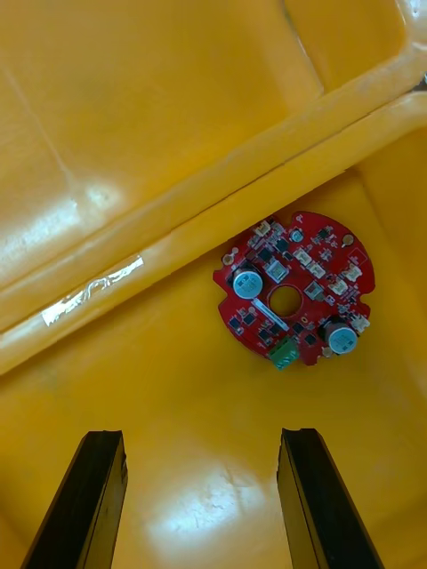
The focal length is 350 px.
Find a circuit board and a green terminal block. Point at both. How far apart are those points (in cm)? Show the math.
Circuit board: at (329, 271), depth ≈ 20.1 cm
Green terminal block: at (285, 352), depth ≈ 20.1 cm
Difference across the image ≈ 5.3 cm
Depth difference = 20.1 − 20.1 = 0.0 cm
Distance = √(difference across the image² + depth difference²) = √(5.3² + 0.0²) = 5.3 cm
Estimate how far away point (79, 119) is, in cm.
19.5
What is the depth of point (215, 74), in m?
0.20
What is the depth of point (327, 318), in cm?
20.7
